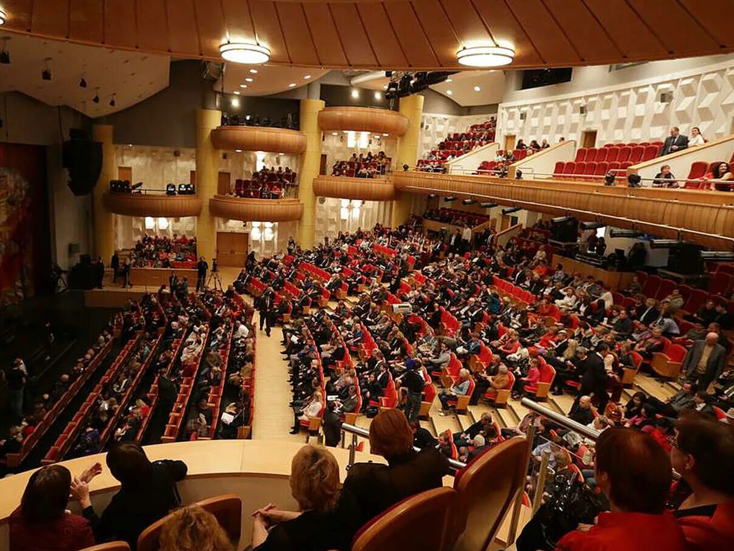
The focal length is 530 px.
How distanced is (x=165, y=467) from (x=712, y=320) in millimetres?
7138

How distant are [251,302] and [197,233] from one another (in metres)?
5.17

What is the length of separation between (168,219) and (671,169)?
1446 cm

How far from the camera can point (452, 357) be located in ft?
23.6

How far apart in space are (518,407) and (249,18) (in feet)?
19.1

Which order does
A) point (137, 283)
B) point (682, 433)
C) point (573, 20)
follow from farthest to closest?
point (137, 283) → point (573, 20) → point (682, 433)

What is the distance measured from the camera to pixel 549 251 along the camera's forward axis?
11.5m

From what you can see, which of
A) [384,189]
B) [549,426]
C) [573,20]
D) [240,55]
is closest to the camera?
[573,20]

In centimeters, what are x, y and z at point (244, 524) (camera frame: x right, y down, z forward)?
(-52, 106, 222)

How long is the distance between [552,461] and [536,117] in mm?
14340

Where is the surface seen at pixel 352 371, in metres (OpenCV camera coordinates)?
(-0.20, 1.26, 7.01)

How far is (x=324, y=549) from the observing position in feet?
4.91

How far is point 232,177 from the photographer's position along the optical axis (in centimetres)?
1834

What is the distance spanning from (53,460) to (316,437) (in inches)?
109

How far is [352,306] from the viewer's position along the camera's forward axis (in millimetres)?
10931

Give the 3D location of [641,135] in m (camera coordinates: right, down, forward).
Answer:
(5.65, -2.90, 11.60)

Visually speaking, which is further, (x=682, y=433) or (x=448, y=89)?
(x=448, y=89)

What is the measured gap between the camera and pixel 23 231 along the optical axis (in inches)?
438

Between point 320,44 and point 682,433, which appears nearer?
point 682,433

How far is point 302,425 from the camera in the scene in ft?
21.1

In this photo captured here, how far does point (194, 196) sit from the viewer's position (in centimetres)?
1640

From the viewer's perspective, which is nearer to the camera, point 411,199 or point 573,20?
point 573,20

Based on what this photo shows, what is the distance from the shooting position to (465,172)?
15454 mm
